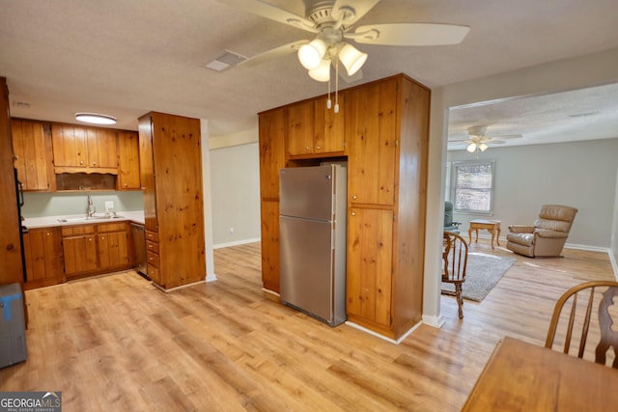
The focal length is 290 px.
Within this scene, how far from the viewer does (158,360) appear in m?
2.32

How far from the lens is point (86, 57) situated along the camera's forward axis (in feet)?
6.76

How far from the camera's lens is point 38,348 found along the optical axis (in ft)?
8.09

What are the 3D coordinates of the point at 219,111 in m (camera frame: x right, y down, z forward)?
(-1.12, -1.19, 3.60)

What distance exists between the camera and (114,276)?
4367 millimetres

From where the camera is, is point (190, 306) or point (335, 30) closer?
point (335, 30)

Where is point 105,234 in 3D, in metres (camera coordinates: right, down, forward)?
(-3.06, 0.44, 4.33)

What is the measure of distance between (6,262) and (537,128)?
7.11 meters

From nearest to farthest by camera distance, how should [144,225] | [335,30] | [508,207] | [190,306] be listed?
1. [335,30]
2. [190,306]
3. [144,225]
4. [508,207]

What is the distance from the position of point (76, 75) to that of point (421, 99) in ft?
9.80

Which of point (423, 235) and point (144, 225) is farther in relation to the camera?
point (144, 225)

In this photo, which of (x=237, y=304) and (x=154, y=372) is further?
(x=237, y=304)

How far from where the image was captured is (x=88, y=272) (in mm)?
4242

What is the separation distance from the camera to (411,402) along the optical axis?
1.86 meters

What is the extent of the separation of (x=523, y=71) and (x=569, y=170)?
18.3 feet

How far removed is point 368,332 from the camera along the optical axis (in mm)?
2736

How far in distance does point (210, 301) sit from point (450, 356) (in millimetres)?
2601

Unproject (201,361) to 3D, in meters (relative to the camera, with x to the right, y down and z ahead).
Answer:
(-0.87, 1.25, 2.31)

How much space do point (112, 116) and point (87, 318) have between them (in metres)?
2.54

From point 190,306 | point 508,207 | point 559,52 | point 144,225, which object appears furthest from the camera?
point 508,207

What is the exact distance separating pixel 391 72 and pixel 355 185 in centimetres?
101

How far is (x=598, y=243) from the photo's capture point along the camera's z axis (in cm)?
604

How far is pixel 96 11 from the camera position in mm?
1516
